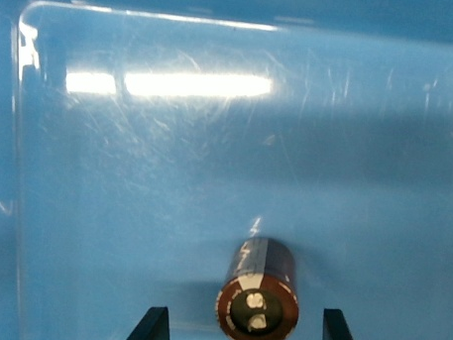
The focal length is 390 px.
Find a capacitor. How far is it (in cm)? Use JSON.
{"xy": [258, 304], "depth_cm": 14.0}
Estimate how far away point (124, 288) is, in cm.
18.7
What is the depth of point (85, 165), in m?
0.174
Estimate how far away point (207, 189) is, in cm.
17.4
